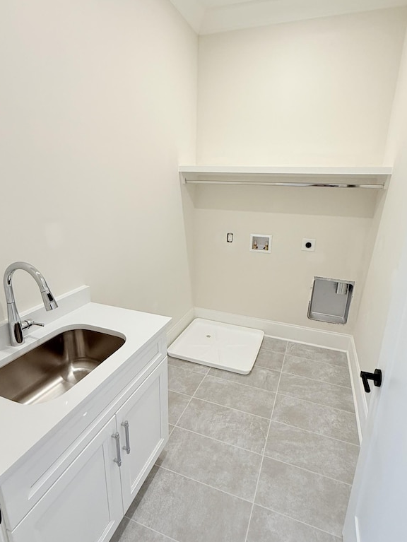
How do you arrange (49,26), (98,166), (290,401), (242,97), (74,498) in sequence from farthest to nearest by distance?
1. (242,97)
2. (290,401)
3. (98,166)
4. (49,26)
5. (74,498)

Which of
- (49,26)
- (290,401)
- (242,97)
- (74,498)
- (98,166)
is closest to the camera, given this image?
(74,498)

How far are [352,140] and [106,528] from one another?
2708 mm

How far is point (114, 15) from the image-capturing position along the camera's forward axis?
4.87 feet

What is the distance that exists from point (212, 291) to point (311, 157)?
4.99 ft

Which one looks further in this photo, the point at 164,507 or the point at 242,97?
the point at 242,97

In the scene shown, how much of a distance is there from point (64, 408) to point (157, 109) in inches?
73.5

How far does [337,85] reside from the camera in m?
2.15

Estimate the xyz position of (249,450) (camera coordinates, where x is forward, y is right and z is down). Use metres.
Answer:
(1.67, 0.26, 1.01)

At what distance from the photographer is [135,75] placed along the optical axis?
1699 mm

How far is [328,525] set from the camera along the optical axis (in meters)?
1.32

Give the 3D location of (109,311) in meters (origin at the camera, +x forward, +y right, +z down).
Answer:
(1.47, -0.47, 0.20)

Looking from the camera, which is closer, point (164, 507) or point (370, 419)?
point (370, 419)

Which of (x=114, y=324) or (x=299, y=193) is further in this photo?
(x=299, y=193)

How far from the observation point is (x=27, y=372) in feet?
3.93

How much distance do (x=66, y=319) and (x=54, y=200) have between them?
21.9 inches

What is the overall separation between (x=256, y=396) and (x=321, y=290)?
1122 millimetres

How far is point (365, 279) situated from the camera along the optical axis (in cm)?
237

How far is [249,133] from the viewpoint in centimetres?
246

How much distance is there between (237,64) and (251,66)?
0.12 m

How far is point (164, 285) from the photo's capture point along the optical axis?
2.39 m

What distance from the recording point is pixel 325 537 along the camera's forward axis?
1.27m

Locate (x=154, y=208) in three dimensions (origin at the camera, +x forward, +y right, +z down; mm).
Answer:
(2097, -354, -449)
